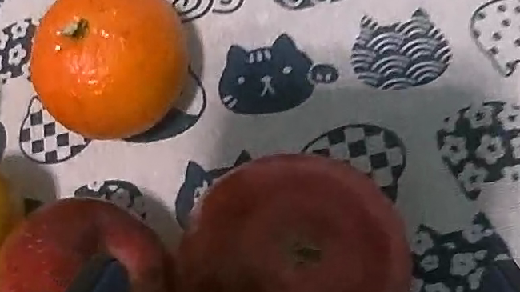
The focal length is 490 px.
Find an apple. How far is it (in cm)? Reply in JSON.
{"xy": [297, 266], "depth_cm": 12.1}
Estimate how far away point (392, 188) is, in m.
0.181
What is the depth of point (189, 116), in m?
0.199
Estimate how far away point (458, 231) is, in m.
0.173
